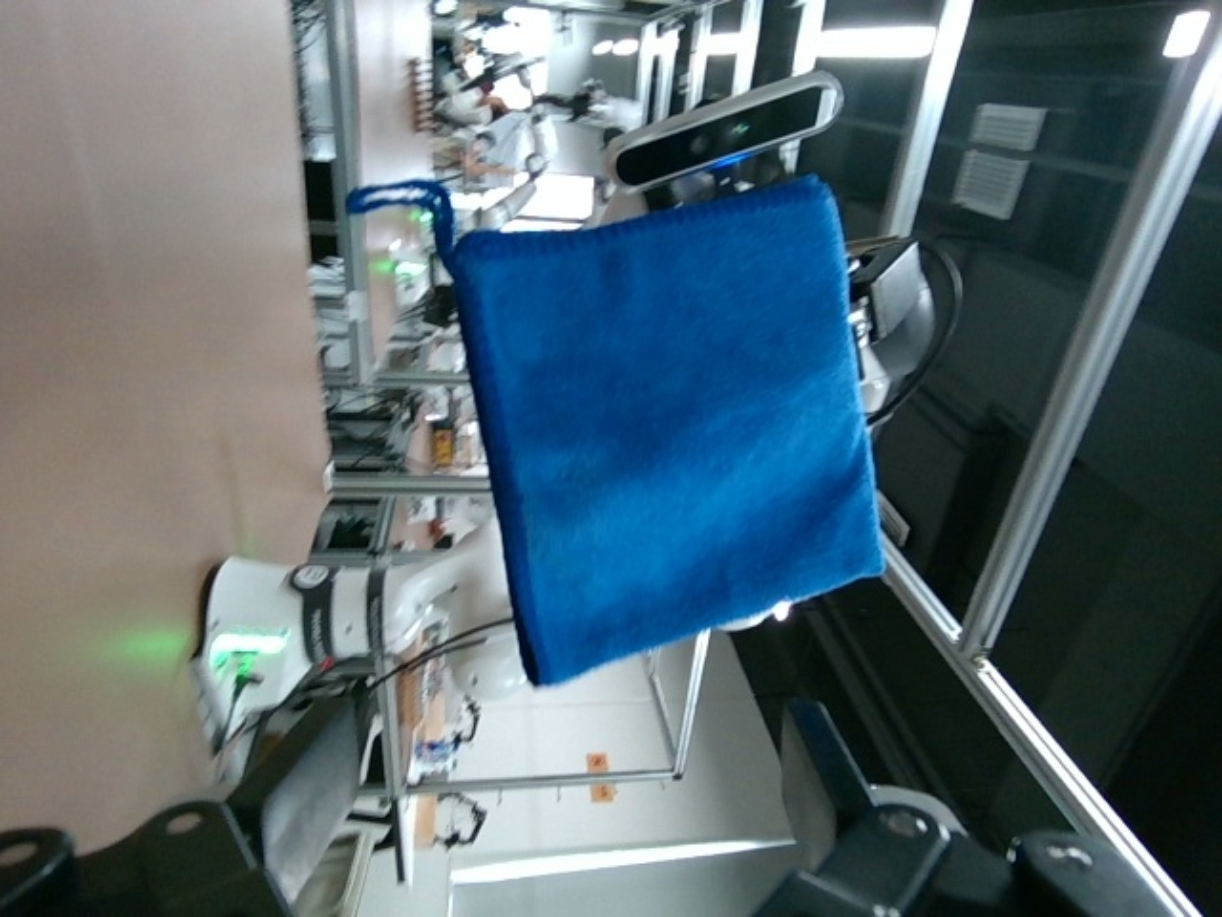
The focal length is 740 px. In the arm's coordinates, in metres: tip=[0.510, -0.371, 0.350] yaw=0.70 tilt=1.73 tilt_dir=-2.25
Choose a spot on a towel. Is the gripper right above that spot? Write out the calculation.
Towel: at (663, 358)
Spot straight below the gripper: left of the image
Error right in the image ≈ -0.061 m, after correcting for the viewing angle (in raw pixels, the point is right of the landing spot)
Error up in the image ≈ -0.104 m
Image right, in the arm's axes = (cos(yaw), sin(yaw)) = (cos(0.70), sin(0.70)) = (0.765, 0.644)
Image up, in the arm's axes = (-sin(yaw), cos(yaw)) = (-0.644, 0.765)
Move = error right · image right + error up · image up = -0.061 · (0.765, 0.644) + (-0.104) · (-0.644, 0.765) = (0.020, -0.119) m
New position = tip + move = (0.510, -0.371) + (0.020, -0.119) = (0.530, -0.490) m
Length of the move = √(0.020² + (-0.119)²) = 0.121 m
Lined up (within 0.02 m)? 0.121 ≥ 0.02, so no
